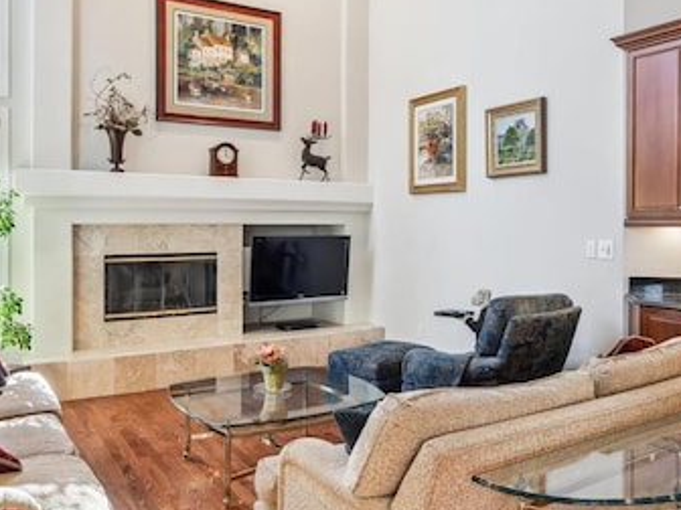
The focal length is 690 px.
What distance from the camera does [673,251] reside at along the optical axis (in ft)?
13.5

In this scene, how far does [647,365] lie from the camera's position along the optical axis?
2334mm

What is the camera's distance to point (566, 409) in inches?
81.1

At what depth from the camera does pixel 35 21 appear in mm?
5445

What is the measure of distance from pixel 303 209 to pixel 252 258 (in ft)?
2.23

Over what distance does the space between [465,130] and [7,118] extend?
3.56m

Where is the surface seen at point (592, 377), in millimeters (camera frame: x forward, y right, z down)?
(2236, 840, 407)

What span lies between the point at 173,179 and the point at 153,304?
108 cm

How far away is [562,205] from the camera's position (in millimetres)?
4609

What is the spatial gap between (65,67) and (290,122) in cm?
198

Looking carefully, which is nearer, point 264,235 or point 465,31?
point 465,31

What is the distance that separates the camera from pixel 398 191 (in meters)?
6.42

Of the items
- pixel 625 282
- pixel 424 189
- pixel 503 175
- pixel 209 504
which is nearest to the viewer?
pixel 209 504

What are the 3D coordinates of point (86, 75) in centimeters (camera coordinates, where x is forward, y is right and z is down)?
(574, -203, -146)

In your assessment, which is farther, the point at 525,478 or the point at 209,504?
the point at 209,504

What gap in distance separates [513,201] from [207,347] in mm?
2820

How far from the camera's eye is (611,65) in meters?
4.23

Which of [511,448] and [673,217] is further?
[673,217]

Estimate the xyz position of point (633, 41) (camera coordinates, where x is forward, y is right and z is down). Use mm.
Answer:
(4023, 1813, -1324)

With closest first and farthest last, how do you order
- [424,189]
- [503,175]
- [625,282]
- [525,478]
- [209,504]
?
[525,478]
[209,504]
[625,282]
[503,175]
[424,189]

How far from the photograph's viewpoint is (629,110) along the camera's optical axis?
4.12 metres

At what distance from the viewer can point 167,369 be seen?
19.1ft

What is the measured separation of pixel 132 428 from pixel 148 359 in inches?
42.0
